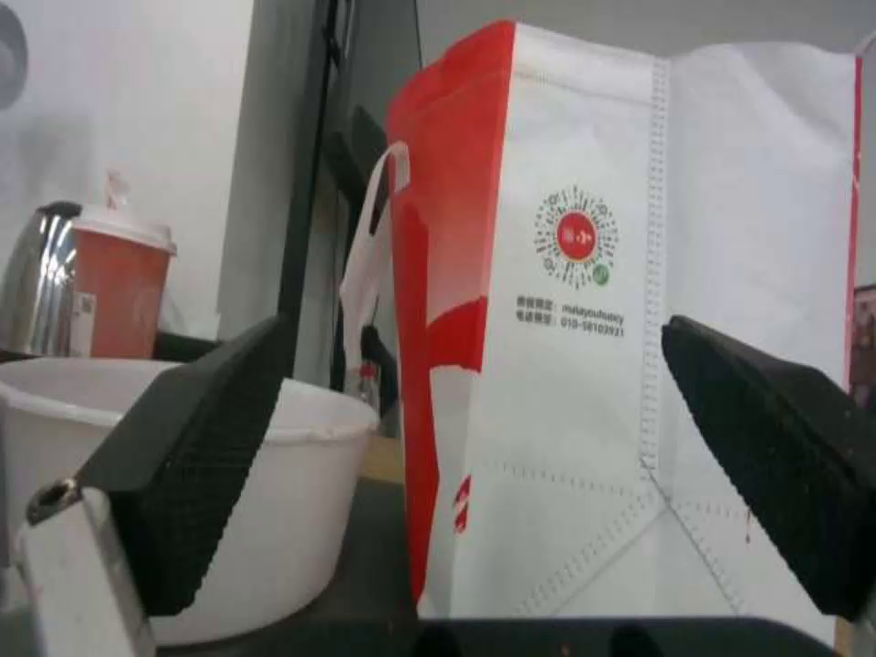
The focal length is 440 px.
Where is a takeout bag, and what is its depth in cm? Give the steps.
Position in the image: (584, 302)
Endpoints: (397, 319), (848, 344)
Size in pixels = √((848 - 397)² + (344 - 319)²) = 452 px
Real size ≈ 28.4 cm
Depth = focal length · real size / size in pixels = 440 · 28.4 / 452 = 27.6 cm
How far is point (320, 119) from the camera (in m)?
1.003
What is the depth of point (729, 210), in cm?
27.5
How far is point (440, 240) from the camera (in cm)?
31.0
